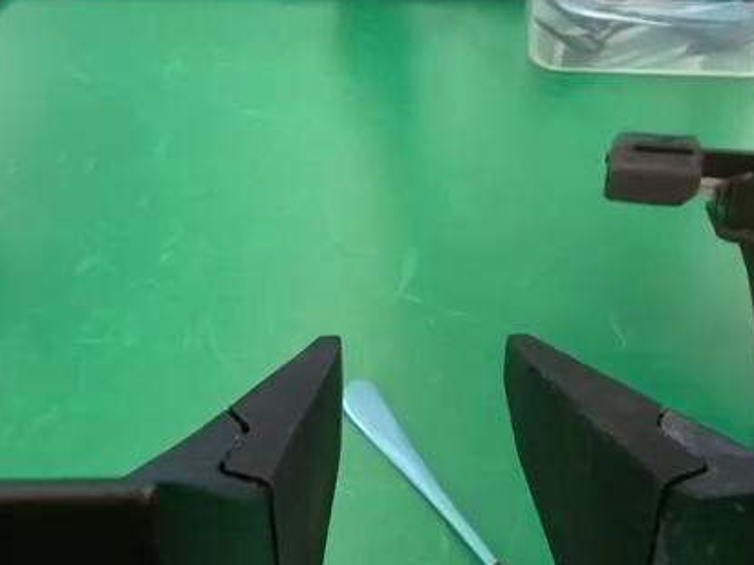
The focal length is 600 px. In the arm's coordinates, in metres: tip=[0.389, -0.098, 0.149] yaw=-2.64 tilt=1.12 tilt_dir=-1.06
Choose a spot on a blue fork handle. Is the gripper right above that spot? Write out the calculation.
Blue fork handle: at (366, 408)
Spot straight below the gripper: below the picture
Gap right in the picture ≈ -0.015 m
Gap up in the picture ≈ 0.078 m
Picture right, in the arm's axes = (cos(yaw), sin(yaw)) = (cos(-2.64), sin(-2.64)) = (-0.877, -0.481)
Picture up, in the arm's axes = (-sin(yaw), cos(yaw)) = (0.481, -0.877)
Move = gap right × picture right + gap up × picture up = -0.015 × (-0.877, -0.481) + 0.078 × (0.481, -0.877) = (0.051, -0.061) m
Goal = tip + move = (0.389, -0.098) + (0.051, -0.061) = (0.440, -0.159) m
Length of the move = √(0.051² + (-0.061)²) = 0.080 m
Lined up (within 0.02 m)? 0.080 ≥ 0.02, so no
